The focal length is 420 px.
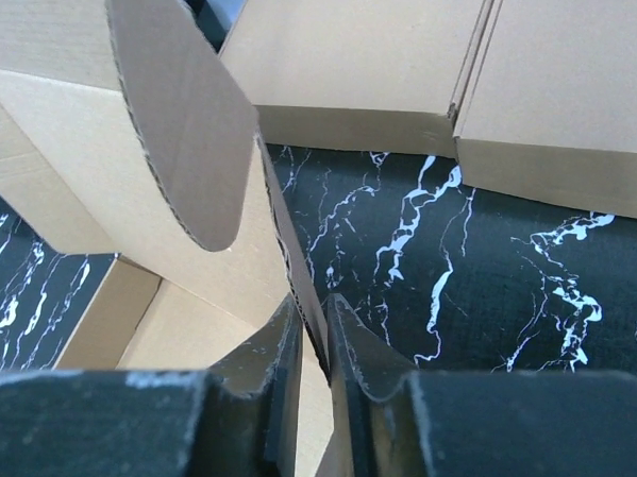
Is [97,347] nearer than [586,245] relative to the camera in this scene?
No

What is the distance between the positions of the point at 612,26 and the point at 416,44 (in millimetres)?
129

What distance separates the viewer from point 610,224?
0.283m

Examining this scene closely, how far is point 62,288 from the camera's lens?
0.498 meters

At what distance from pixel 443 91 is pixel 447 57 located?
0.103 feet

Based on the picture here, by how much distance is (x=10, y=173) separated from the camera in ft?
0.862

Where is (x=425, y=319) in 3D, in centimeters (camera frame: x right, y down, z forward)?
(8.0, 6.1, 31.0)

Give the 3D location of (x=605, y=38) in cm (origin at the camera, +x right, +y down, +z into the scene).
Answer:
(18.4, -12.8, 26.7)

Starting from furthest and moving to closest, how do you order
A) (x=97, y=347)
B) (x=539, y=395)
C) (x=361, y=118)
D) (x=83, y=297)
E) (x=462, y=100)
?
1. (x=83, y=297)
2. (x=97, y=347)
3. (x=361, y=118)
4. (x=462, y=100)
5. (x=539, y=395)

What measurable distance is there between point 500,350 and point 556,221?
4.00 inches

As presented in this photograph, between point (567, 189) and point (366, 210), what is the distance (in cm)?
15.3

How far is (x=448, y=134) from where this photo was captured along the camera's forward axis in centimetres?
31.7

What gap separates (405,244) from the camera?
0.339 metres

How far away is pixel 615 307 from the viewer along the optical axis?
0.866ft

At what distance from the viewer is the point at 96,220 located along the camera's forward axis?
31.0 cm

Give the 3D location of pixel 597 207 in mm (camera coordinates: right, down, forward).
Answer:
(192, -21, 285)

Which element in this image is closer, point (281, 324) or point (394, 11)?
point (281, 324)

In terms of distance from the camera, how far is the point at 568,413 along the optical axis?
0.032 meters

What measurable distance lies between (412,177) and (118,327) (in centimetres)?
31.1

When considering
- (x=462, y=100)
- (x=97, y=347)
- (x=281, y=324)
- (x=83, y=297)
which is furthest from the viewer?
(x=83, y=297)

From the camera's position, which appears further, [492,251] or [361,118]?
[361,118]

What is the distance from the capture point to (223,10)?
0.533 metres

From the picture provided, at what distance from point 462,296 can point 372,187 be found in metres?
0.124
